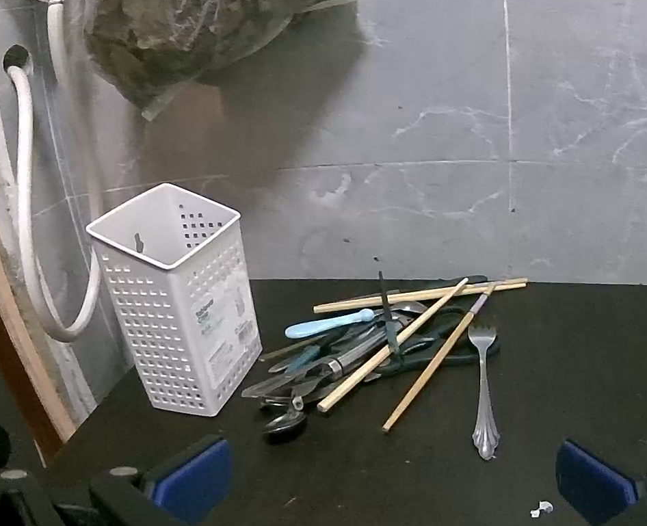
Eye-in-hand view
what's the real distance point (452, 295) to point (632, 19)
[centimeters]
34.8 centimeters
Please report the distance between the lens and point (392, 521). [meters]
0.284 meters
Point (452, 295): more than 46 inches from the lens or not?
Nope
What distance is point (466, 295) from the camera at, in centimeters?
53.2 centimeters
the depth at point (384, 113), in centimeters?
52.1 centimeters
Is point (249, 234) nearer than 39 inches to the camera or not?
Yep
